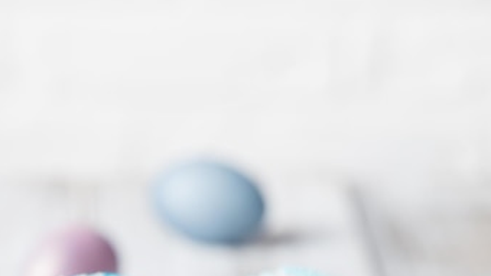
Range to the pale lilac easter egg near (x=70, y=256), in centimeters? Approximately 106.5 centimeters.
